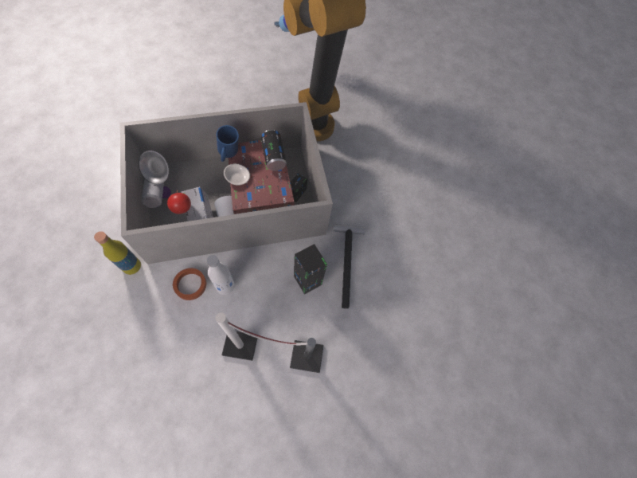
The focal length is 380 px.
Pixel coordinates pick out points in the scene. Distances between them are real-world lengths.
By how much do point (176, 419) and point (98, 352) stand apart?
309 mm

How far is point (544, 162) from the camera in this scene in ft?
5.068

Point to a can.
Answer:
(273,150)

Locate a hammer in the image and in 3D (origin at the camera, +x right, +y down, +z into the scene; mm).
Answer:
[347,258], at (97, 65, 1283)

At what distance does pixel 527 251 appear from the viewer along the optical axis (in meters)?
1.372

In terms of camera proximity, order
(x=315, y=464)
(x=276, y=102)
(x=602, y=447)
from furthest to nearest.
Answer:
(x=276, y=102) > (x=602, y=447) > (x=315, y=464)

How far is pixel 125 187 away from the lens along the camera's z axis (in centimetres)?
111.3

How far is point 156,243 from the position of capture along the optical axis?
3.716 feet

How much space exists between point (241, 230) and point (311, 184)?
34.2cm

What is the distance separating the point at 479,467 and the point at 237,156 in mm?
1201

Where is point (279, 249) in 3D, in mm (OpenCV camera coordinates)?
(-134, 37, 1305)

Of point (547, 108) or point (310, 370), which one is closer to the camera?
point (310, 370)

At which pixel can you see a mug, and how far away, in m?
[227, 138], 1.304 m

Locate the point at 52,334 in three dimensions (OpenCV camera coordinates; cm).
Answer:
(-79.4, 28.4, 114.0)

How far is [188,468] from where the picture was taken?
3.367 ft

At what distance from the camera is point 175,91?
5.115ft

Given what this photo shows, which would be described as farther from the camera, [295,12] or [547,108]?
[547,108]

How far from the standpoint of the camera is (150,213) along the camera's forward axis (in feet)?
4.338

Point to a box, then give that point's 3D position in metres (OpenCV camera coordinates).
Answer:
[259,182], at (-0.190, -0.185, 1.243)

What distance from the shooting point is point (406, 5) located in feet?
6.197

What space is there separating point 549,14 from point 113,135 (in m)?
2.147
